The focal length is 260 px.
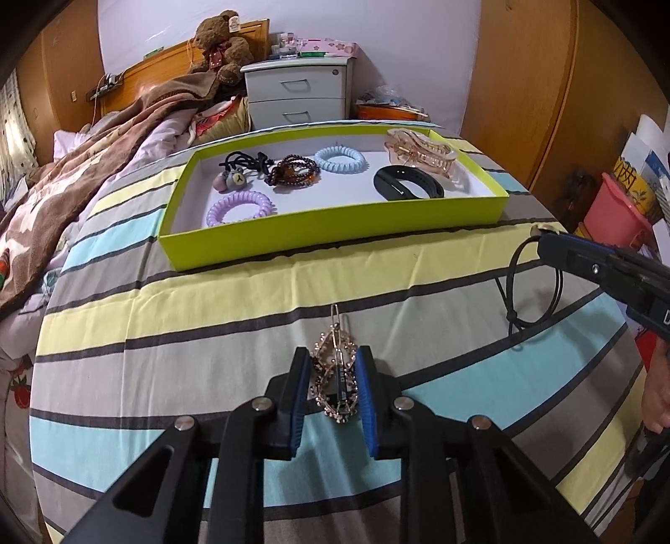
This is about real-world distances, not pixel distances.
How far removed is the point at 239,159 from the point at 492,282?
0.862 feet

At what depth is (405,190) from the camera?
186mm

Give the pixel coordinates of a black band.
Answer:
(408, 188)

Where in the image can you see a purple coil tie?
(241, 207)

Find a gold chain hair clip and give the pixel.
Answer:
[335,377]

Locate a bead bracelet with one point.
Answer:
(293, 172)

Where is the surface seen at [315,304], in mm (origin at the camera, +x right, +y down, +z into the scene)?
(-9, 10, 150)

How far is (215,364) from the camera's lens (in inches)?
4.98

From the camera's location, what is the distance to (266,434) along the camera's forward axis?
0.067 m

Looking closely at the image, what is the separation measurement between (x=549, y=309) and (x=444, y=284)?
9.4 cm

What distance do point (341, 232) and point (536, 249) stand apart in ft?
0.615

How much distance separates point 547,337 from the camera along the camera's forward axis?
0.436 feet

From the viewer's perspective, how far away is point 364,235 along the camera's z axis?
17.8cm

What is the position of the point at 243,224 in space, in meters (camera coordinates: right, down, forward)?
(-0.052, -0.038, 0.143)

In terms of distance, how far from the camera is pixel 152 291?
0.153 meters

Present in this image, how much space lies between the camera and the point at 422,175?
8.42 inches

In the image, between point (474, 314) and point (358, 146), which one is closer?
point (474, 314)

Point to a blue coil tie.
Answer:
(339, 158)

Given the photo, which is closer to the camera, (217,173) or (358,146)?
(217,173)

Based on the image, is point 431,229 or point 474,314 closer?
point 474,314

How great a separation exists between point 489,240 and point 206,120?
97.0cm

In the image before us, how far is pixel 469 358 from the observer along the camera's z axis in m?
0.129

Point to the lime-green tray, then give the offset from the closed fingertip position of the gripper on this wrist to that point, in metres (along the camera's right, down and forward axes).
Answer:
(335, 234), offset (0.003, -0.070, 0.040)
